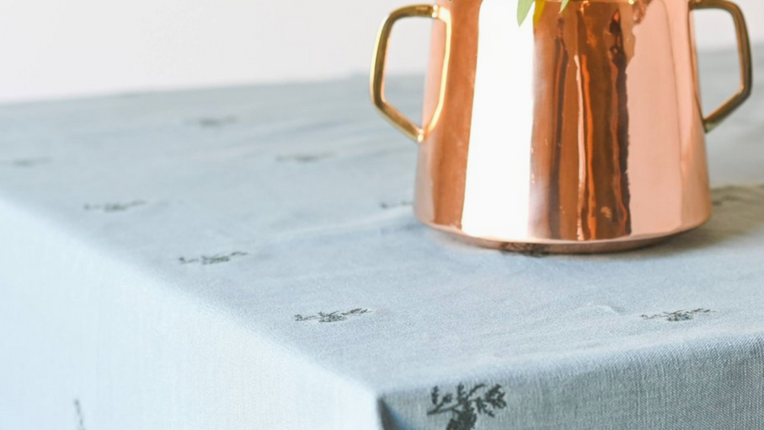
(1) Along the viewing direction, how far away is the brass handle seen at (382, 67) in feet? Roughly is fine. Spell it out.
Solution: Four feet
